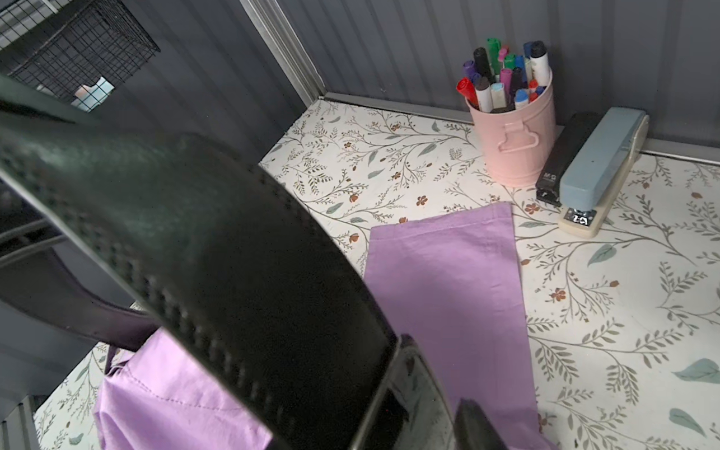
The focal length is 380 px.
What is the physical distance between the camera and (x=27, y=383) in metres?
0.674

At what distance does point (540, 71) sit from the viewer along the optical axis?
36.7 cm

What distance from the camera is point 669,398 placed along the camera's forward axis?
0.284m

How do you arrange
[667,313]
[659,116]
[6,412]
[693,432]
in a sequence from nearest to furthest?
1. [693,432]
2. [667,313]
3. [659,116]
4. [6,412]

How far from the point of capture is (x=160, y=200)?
71 millimetres

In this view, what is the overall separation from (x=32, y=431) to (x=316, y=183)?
21.53 inches

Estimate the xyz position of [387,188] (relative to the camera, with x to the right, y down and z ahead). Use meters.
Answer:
(0.042, -0.052, 0.564)

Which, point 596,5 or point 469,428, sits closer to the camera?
point 469,428

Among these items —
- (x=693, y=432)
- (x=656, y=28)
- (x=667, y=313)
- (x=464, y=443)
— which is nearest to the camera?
(x=464, y=443)

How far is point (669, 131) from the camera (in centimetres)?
40.5

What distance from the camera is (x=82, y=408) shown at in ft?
1.972

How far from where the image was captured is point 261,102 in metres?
0.801

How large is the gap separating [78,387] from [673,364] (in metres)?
0.780

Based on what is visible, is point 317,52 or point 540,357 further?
point 317,52

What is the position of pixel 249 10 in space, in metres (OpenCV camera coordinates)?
(-0.212, -0.390, 0.732)

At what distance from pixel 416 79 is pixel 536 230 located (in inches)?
13.34

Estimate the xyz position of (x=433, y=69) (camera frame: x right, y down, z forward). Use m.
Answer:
(0.118, -0.233, 0.584)

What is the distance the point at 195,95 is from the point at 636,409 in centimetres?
76.6

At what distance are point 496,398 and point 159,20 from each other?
726mm

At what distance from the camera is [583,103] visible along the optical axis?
0.451 meters

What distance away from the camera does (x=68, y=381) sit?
65.0cm

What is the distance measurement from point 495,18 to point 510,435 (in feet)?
1.399

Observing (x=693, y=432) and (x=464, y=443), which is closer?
(x=464, y=443)
